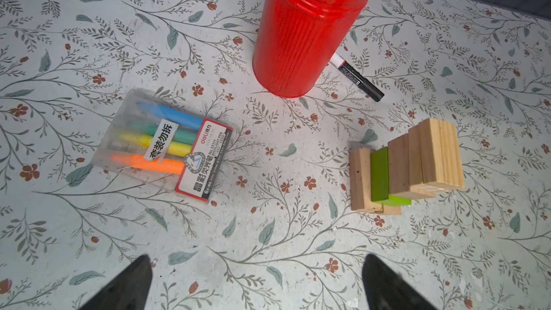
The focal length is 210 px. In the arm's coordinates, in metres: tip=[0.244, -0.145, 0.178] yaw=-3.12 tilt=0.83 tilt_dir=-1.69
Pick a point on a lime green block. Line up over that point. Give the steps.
Lime green block: pixel (381, 197)
Spot straight below the gripper: (231, 245)
Offset right in the image ≈ 0.169 m
Offset up in the image ≈ 0.047 m
Image right, in the arm's axes = (cos(yaw), sin(yaw)) = (cos(-3.12), sin(-3.12)) = (-1.000, -0.022)
Image up, in the arm's axes = (-sin(yaw), cos(yaw)) = (0.022, -1.000)
Move = offset right × image right + offset up × image up = 0.169 × (-1.000, -0.022) + 0.047 × (0.022, -1.000) = (-0.168, -0.051) m
New position = tip + move = (0.244, -0.145) + (-0.168, -0.051) = (0.076, -0.196) m
Distance to move = √((-0.168)² + (-0.051)²) = 0.176 m
Lined up before the move (within 0.02 m)? 0.176 ≥ 0.02, so no
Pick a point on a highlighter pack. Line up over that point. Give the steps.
Highlighter pack: pixel (164, 146)
Spot straight below the gripper: (231, 245)
Offset right in the image ≈ -0.084 m
Offset up in the image ≈ 0.103 m
Image right, in the arm's axes = (cos(yaw), sin(yaw)) = (cos(-3.12), sin(-3.12)) = (-1.000, -0.022)
Image up, in the arm's axes = (-sin(yaw), cos(yaw)) = (0.022, -1.000)
Move = offset right × image right + offset up × image up = -0.084 × (-1.000, -0.022) + 0.103 × (0.022, -1.000) = (0.086, -0.101) m
New position = tip + move = (0.244, -0.145) + (0.086, -0.101) = (0.330, -0.246) m
Distance to move = √(0.086² + (-0.101)²) = 0.133 m
Lined up before the move (within 0.02 m)? 0.133 ≥ 0.02, so no
